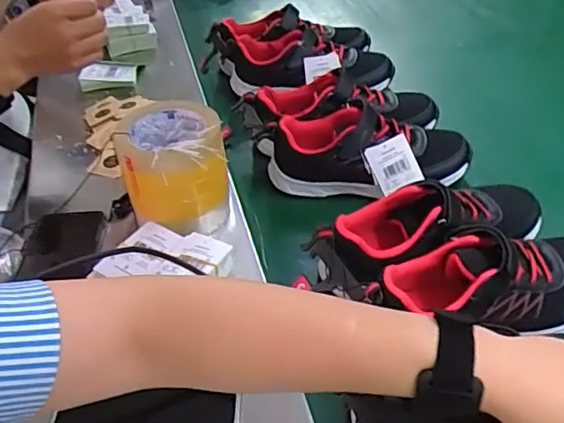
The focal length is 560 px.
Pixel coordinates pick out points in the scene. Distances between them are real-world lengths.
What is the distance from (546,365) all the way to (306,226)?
0.39m

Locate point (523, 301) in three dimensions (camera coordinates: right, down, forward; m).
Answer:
(0.209, 0.077, 0.486)

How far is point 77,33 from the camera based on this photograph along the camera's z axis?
619mm

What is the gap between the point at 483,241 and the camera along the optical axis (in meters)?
0.50

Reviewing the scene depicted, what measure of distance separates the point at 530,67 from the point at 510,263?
21.15 inches

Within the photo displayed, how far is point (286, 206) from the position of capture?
0.69 meters

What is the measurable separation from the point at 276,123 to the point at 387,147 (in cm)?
13.1

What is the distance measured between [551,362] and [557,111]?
60.3 cm

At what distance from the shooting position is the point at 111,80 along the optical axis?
0.82 meters

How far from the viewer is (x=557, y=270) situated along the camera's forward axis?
51.1 cm

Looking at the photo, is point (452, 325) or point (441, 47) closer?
point (452, 325)

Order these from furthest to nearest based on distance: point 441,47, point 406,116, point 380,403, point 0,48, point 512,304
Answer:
point 441,47 > point 406,116 > point 0,48 > point 512,304 > point 380,403

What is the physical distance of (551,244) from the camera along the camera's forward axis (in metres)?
0.54

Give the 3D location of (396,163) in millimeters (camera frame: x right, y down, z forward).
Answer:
(131, -55, 642)

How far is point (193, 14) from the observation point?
1140mm

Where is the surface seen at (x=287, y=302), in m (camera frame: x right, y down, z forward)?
(0.003, 0.053, 0.329)

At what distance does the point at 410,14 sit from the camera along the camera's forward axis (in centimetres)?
97.6

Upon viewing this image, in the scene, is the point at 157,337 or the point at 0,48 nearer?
the point at 157,337

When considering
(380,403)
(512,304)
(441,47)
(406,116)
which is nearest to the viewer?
(380,403)

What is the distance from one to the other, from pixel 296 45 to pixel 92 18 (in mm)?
283

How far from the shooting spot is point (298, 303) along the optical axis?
329 millimetres

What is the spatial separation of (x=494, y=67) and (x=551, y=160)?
22.1 centimetres

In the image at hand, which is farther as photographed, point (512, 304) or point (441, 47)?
point (441, 47)
